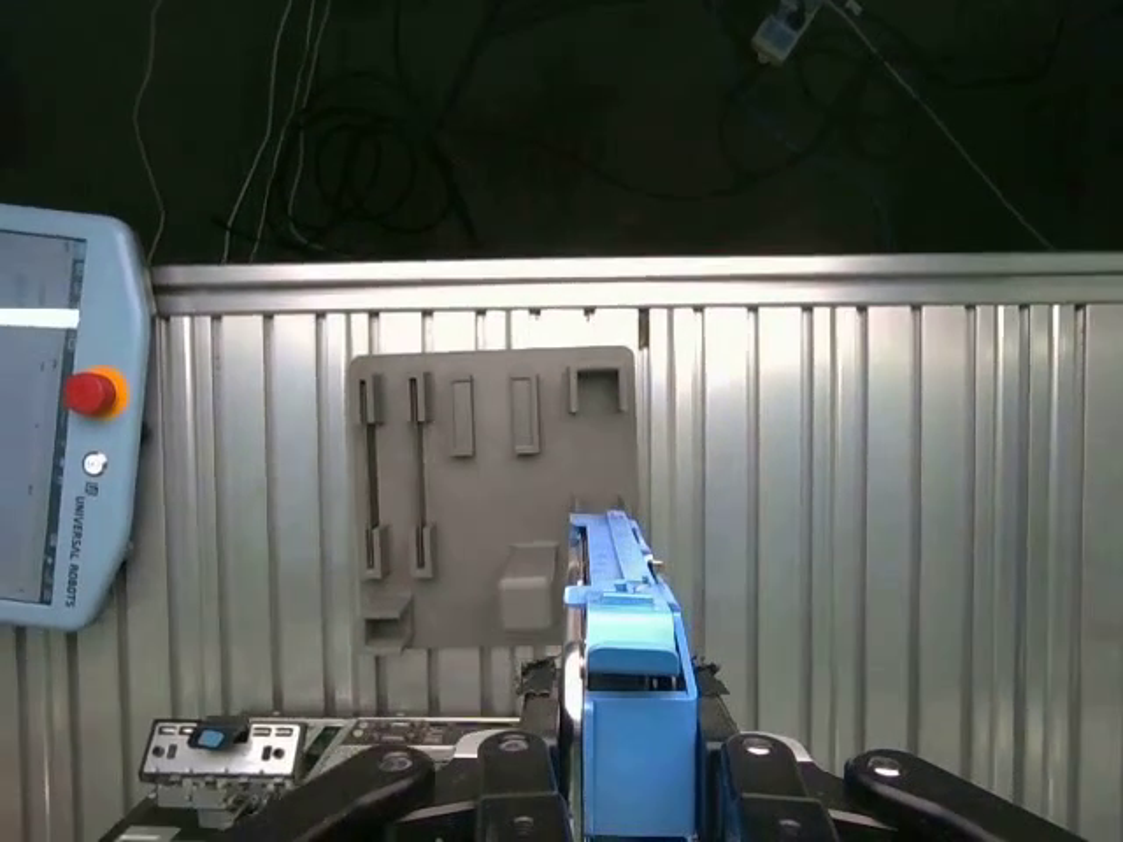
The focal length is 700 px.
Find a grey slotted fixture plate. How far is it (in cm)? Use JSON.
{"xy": [476, 509], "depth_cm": 50.5}
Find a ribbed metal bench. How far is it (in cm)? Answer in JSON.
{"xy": [878, 528], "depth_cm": 50.7}
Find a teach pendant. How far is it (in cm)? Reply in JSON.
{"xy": [53, 441], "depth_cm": 48.3}
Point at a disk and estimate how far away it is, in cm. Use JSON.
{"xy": [623, 614], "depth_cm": 14.0}
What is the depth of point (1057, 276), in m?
0.50
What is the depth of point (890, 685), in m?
0.51
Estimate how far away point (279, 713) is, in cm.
52.3
